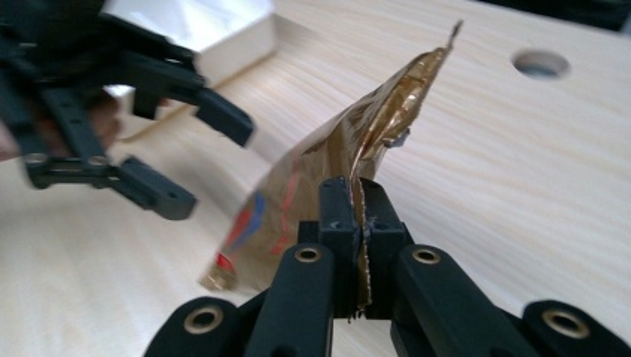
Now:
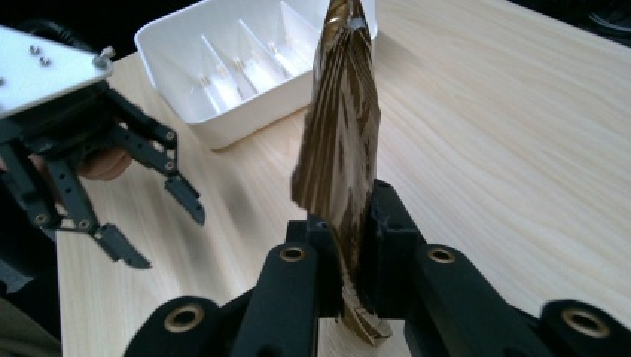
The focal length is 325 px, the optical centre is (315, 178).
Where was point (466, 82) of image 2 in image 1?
[361, 46]
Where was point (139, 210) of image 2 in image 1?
[43, 214]
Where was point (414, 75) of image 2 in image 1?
[315, 47]
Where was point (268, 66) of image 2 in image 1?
hidden
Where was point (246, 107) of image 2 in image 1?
hidden
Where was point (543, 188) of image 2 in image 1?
[435, 117]
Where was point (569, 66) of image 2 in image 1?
[444, 22]
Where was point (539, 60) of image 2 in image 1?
[420, 21]
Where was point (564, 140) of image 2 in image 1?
[447, 78]
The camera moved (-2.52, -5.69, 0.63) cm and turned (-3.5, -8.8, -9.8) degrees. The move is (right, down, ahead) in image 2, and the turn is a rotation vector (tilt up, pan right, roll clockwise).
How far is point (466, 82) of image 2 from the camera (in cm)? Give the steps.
Match in image 1: (361, 46)
Lens distortion: small
Without the rotation = (361, 46) rotated by (3.5, 8.8, 9.8) degrees = (441, 31)
Shift in y = 31 - 82 = -51 px
Pixels from centre = 31 - 178 = -147 px
Depth = (focal length · move down - pixels from centre · move ahead) / shift = (325 · (-5.69) - (-147) · 0.63) / (-51) = (-1849.25 - (-92.61)) / (-51) = -1756.64 / (-51) = 34.4 cm
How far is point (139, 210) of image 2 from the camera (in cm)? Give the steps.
Match in image 1: (43, 214)
Lens distortion: small
Without the rotation = (43, 214) rotated by (3.5, 8.8, 9.8) degrees = (118, 154)
Shift in y = 154 - 210 = -56 px
Pixels from centre = 154 - 178 = -24 px
Depth = (focal length · move down - pixels from centre · move ahead) / shift = (325 · (-5.69) - (-24) · 0.63) / (-56) = (-1849.25 - (-15.12)) / (-56) = -1834.13 / (-56) = 32.8 cm
